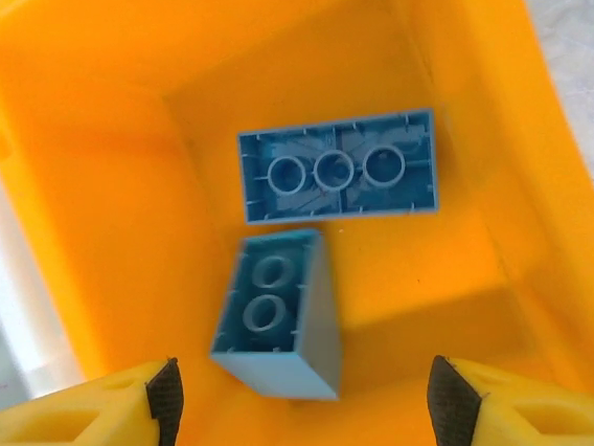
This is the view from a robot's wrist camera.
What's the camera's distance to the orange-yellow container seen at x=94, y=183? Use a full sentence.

The range from the camera to the orange-yellow container seen at x=94, y=183 is 11.7 centimetres.

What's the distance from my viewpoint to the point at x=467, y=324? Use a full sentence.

Seen from the camera, the point at x=467, y=324 lies at a depth of 14.9 centimetres.

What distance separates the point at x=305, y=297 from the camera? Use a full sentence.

Relative to the camera, the point at x=305, y=297 sits at a depth of 13.0 centimetres.

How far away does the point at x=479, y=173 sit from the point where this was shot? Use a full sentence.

As far as I can tell, the point at x=479, y=173 is 12.6 centimetres from the camera.

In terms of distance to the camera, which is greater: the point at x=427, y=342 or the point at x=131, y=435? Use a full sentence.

Of the point at x=427, y=342 and the point at x=131, y=435, the more distant from the viewpoint is the point at x=427, y=342.

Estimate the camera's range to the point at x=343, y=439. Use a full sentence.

The camera is separated from the point at x=343, y=439 by 13.8 centimetres.

